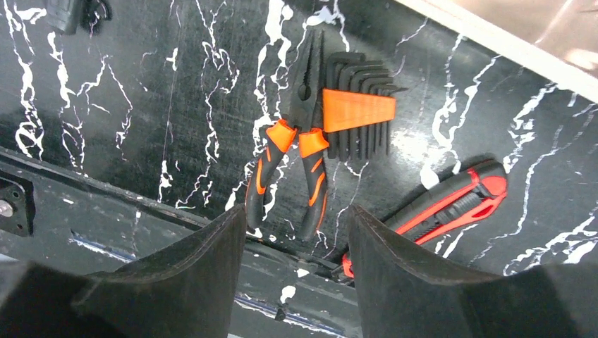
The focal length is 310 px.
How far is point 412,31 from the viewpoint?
0.197m

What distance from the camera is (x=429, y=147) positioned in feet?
0.741

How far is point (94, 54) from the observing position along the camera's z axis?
0.776 ft

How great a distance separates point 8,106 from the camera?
268 millimetres

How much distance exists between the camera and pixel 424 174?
235 millimetres

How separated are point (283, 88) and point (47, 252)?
1.070ft

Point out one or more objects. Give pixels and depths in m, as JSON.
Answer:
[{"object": "red utility knife", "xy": [444, 208], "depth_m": 0.225}]

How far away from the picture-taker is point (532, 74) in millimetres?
197

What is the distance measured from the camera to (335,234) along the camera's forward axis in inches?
10.59

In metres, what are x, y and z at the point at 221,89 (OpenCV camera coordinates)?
(-0.060, -0.063, 0.232)

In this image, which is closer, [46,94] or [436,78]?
[436,78]

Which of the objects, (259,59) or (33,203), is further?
(33,203)

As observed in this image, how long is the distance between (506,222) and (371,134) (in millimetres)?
131

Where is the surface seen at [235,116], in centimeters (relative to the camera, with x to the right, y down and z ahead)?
(-5.0, -4.3, 23.9)

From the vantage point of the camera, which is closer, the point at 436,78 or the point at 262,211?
the point at 436,78

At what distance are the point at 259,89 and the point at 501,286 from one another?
0.210 meters

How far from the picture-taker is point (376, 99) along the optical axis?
0.688 feet

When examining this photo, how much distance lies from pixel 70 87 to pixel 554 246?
1.361 feet
